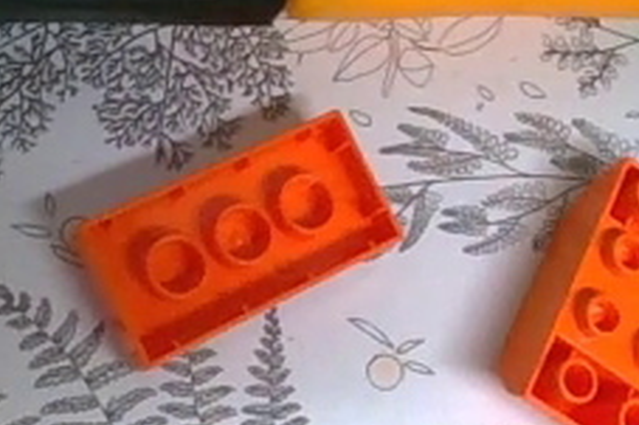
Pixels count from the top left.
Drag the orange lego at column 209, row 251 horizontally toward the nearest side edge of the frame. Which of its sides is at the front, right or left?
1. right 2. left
2
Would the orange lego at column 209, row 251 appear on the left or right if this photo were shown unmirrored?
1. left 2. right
1
